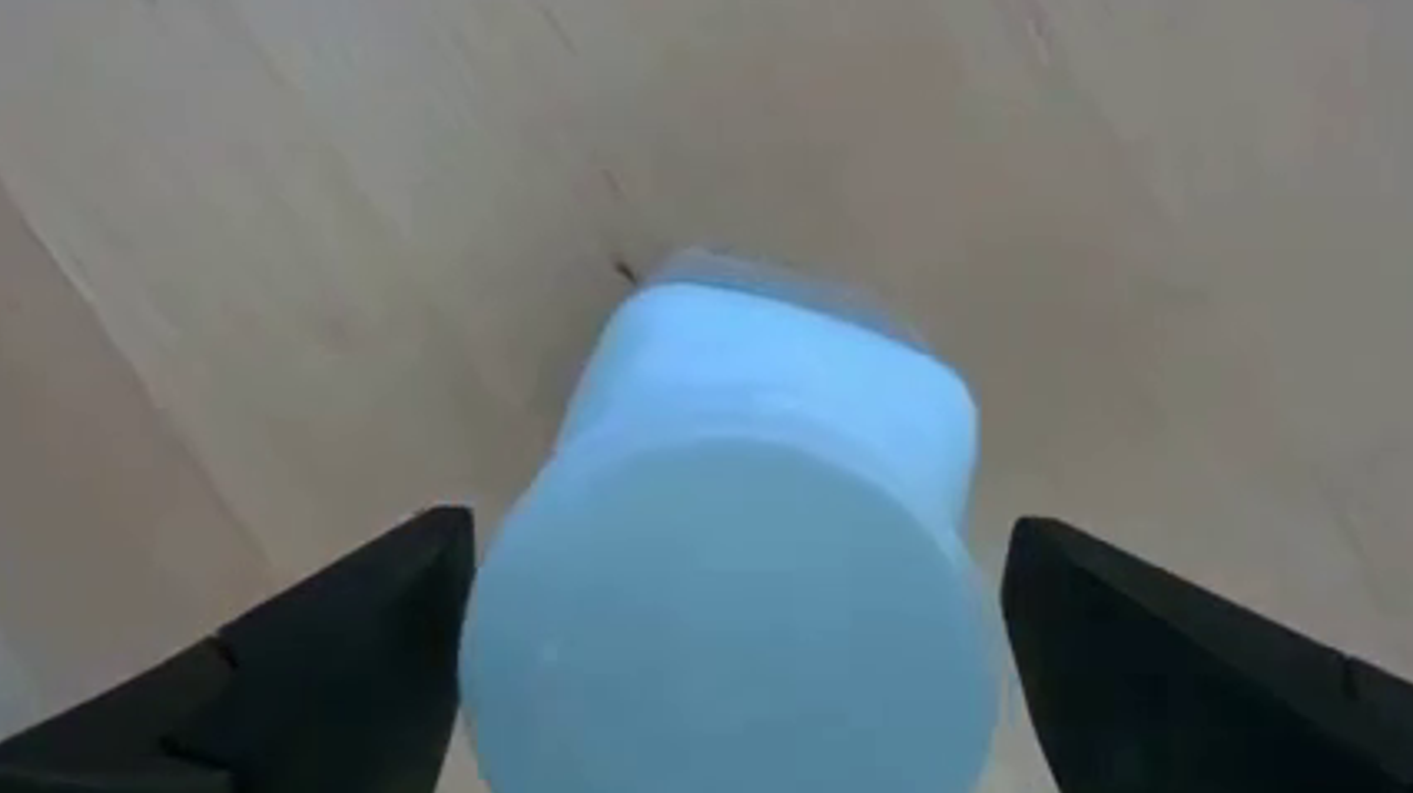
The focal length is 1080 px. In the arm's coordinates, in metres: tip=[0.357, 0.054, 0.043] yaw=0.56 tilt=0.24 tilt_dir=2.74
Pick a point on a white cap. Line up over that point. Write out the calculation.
White cap: pixel (731, 642)
Where the gripper would land: (746, 564)
Gap right in the picture ≈ 0.001 m
Gap up in the picture ≈ 0.007 m (as if seen from straight overhead; perspective puts the point's pixel below the landing spot)
Picture right, in the arm's axes = (cos(yaw), sin(yaw)) = (cos(0.56), sin(0.56)) = (0.847, 0.531)
Picture up, in the arm's axes = (-sin(yaw), cos(yaw)) = (-0.531, 0.847)
Move = gap right × picture right + gap up × picture up = 0.001 × (0.847, 0.531) + 0.007 × (-0.531, 0.847) = (-0.003, 0.006) m
New position = tip + move = (0.357, 0.054) + (-0.003, 0.006) = (0.354, 0.060) m
Length of the move = √((-0.003)² + 0.006²) = 0.007 m
Lined up already (within 0.02 m)? 0.007 < 0.02, so yes
